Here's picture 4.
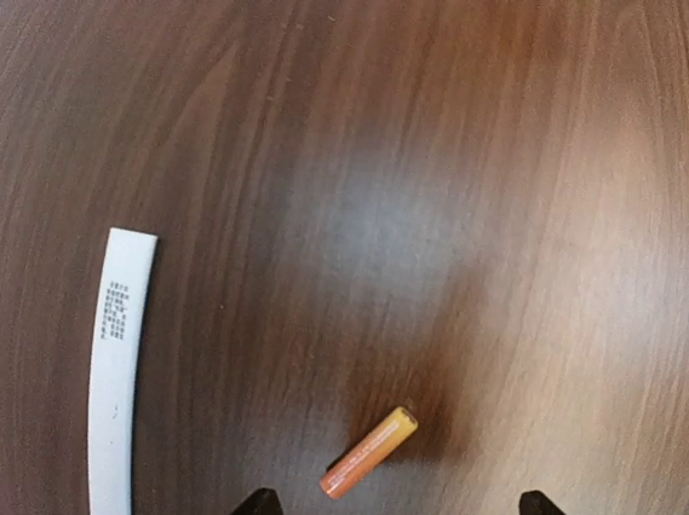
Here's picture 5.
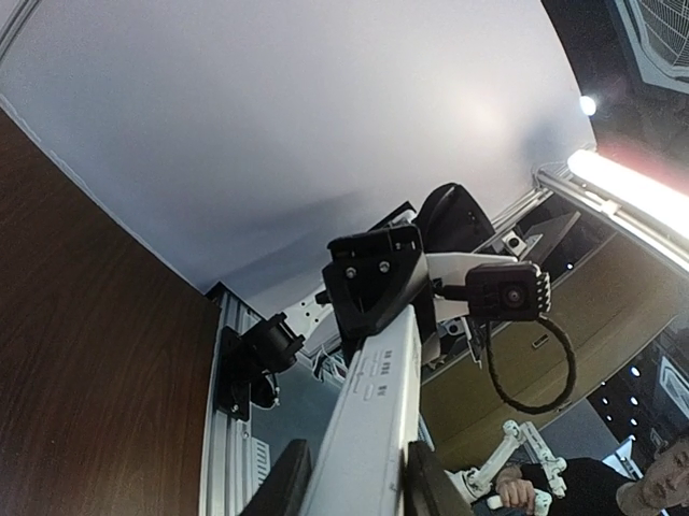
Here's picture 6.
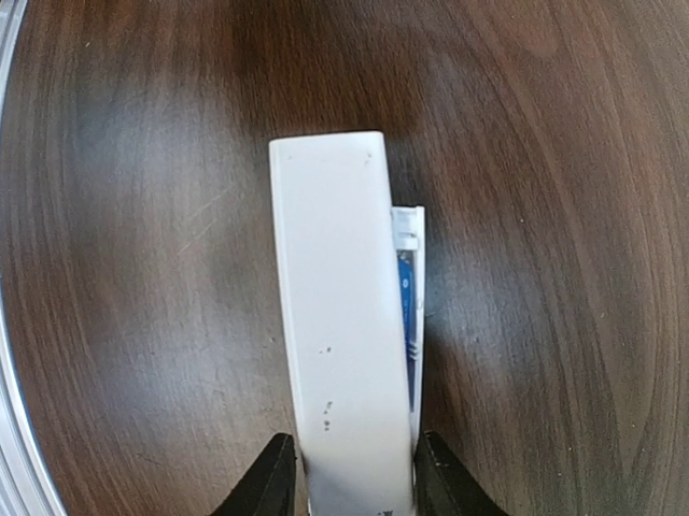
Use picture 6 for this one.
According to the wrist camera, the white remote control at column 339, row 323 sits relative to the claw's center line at 3.9 cm up.
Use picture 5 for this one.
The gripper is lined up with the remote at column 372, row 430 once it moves 0.4 cm right and 0.3 cm up.
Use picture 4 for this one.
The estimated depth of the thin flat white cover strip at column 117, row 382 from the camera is 15.3 cm.
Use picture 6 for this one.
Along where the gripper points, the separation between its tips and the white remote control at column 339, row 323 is 0.7 cm.
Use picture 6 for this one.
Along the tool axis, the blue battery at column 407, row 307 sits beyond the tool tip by 1.5 cm.
